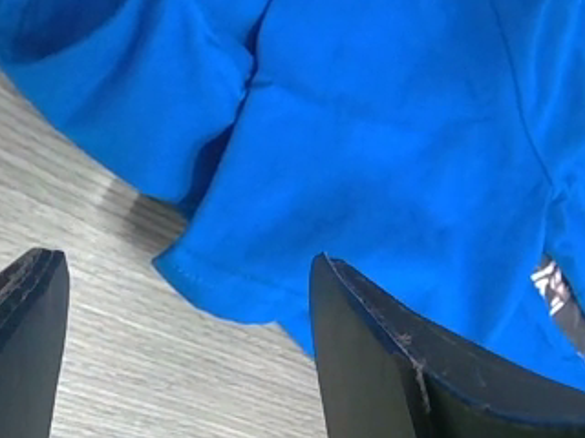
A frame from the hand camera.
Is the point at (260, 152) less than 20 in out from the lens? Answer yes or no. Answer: yes
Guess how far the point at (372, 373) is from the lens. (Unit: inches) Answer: Its depth is about 3.9 in.
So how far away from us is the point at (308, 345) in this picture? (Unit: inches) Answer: The camera is 11.5 in from the point at (308, 345).
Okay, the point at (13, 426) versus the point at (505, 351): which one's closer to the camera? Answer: The point at (13, 426) is nearer the lens.
